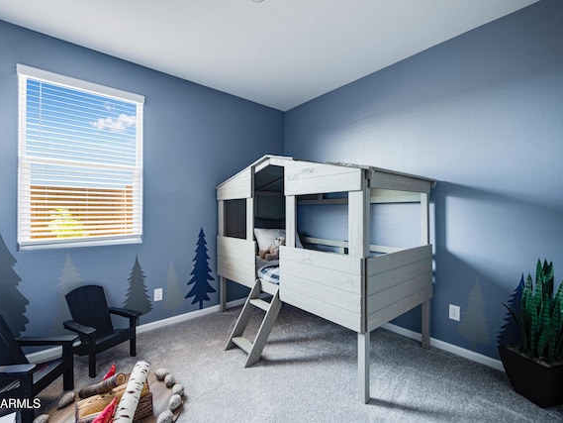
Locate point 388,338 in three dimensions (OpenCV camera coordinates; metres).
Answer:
(0.98, 1.16, 2.46)

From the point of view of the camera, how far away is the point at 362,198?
164 cm

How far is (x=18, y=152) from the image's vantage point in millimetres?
2052

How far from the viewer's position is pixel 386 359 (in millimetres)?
2115

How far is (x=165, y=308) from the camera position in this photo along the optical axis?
277 cm

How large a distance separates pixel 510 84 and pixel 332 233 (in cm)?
200

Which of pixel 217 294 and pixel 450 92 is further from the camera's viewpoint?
pixel 217 294

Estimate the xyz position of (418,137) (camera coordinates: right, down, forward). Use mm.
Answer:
(1222, -663, 2397)

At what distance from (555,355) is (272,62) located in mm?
2976

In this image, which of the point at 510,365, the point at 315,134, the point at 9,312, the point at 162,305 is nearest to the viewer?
the point at 510,365

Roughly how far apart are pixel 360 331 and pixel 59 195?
2.50m

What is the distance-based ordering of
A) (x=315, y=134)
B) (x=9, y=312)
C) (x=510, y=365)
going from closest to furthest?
(x=510, y=365), (x=9, y=312), (x=315, y=134)

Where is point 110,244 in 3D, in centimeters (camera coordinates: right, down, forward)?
(-152, 29, 243)

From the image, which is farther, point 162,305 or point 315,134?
point 315,134

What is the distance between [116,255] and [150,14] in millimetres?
1948

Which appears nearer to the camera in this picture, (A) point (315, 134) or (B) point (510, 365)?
(B) point (510, 365)

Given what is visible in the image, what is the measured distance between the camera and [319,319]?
287 centimetres

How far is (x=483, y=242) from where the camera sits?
6.67ft

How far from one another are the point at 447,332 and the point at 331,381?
44.1 inches

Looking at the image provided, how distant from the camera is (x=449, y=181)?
221cm

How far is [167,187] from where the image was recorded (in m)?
2.77

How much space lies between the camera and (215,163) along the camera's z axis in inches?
123

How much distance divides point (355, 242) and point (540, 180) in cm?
134
